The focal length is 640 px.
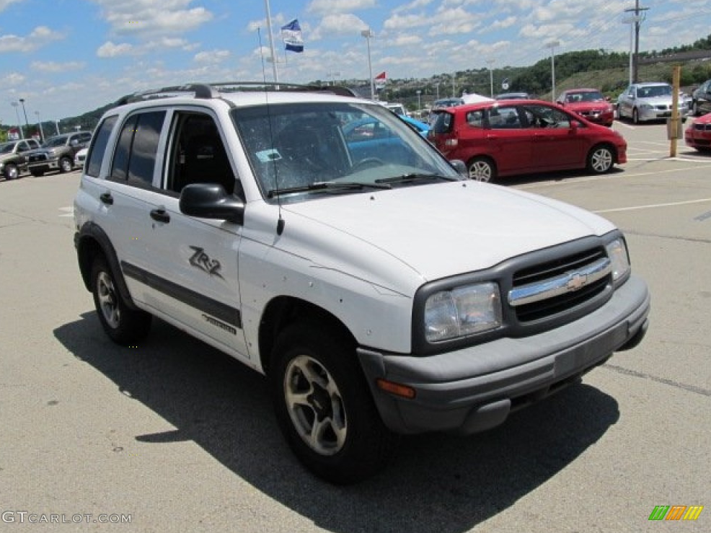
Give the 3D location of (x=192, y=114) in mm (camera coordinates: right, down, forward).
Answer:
(-1029, -963, 4070)

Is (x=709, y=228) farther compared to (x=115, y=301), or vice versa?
(x=709, y=228)

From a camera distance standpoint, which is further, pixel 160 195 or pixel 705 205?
pixel 705 205

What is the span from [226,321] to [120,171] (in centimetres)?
192

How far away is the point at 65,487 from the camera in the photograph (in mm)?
3353

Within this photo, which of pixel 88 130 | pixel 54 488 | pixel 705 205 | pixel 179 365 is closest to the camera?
pixel 54 488

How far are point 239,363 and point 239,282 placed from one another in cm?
159

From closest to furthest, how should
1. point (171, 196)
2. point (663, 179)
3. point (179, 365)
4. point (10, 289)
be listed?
point (171, 196), point (179, 365), point (10, 289), point (663, 179)

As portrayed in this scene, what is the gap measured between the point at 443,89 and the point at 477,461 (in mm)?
79537

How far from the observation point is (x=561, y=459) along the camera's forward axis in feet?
10.8

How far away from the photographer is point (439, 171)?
4240 millimetres

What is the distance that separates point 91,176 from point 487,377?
4.05 m

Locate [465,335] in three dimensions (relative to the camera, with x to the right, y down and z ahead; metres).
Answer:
(0.47, 0.29, 2.73)

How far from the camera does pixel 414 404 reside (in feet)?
8.62

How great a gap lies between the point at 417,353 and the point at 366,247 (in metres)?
0.53

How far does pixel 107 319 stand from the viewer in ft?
18.0

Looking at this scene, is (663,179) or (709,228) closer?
(709,228)

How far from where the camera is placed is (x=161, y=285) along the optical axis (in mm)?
4307

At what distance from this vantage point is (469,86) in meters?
74.5

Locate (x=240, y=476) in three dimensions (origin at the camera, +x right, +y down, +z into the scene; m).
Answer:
(-0.60, 1.09, 3.35)

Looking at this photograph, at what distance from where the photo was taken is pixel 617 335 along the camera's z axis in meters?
3.13

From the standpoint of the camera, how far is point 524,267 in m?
2.83

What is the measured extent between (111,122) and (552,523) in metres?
4.38
